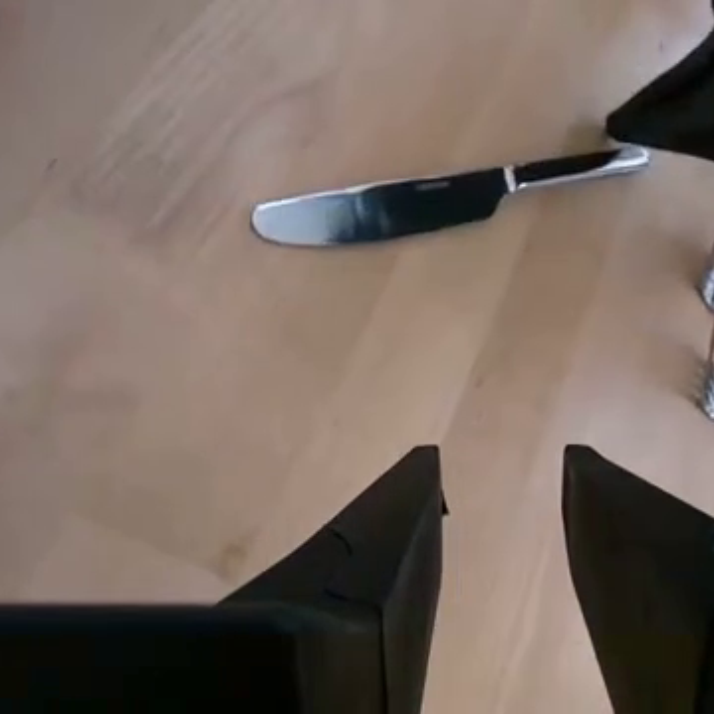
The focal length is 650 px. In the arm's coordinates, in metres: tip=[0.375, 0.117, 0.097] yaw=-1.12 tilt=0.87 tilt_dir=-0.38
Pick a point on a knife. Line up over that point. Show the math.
Knife: pixel (393, 209)
Where the gripper would land: (258, 482)
Offset right in the picture ≈ 0.043 m
Offset up in the picture ≈ 0.093 m
Picture right, in the arm's axes = (cos(yaw), sin(yaw)) = (cos(-1.12), sin(-1.12)) = (0.436, -0.900)
Picture up, in the arm's axes = (-sin(yaw), cos(yaw)) = (0.900, 0.436)
Move = offset right · picture right + offset up · picture up = 0.043 · (0.436, -0.900) + 0.093 · (0.900, 0.436) = (0.102, 0.002) m
Target = tip + move = (0.375, 0.117) + (0.102, 0.002) = (0.477, 0.119) m
Length of the move = √(0.102² + 0.002²) = 0.102 m
Already lined up (within 0.02 m)? 0.102 ≥ 0.02, so no
